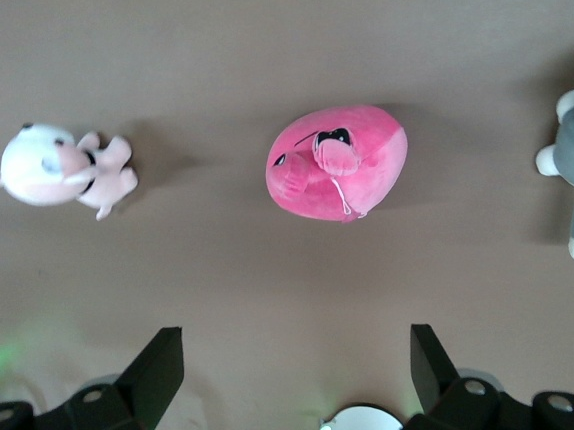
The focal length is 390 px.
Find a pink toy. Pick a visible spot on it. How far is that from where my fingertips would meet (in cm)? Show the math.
Where the fingertips would meet: pixel (296, 332), depth ~ 16.4 cm
Pink toy: pixel (336, 160), depth ~ 38.4 cm
Ahead = object depth - fingertip depth = 38.4 - 16.4 = 22.0 cm
Right of the fingertips ~ 2.5 cm
Down from the fingertips ~ -9.0 cm
Straight-line distance = sqrt(ahead**2 + right**2 + down**2) = sqrt(22.0**2 + 2.5**2 + (-9.0)**2) = 23.9 cm
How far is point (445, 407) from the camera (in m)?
0.097
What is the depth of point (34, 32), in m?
0.625
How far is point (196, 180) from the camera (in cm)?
64.7
